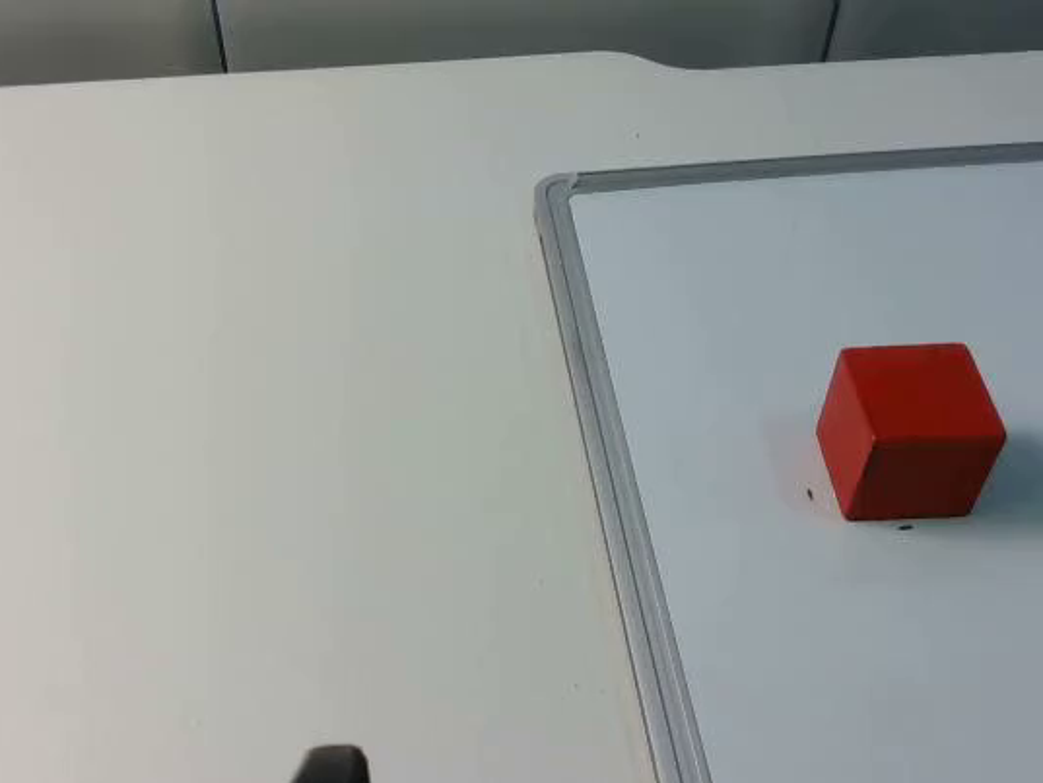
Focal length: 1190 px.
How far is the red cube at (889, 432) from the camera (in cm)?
46.6
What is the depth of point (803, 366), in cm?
54.0
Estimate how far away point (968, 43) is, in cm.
78.9
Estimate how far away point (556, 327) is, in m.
0.568
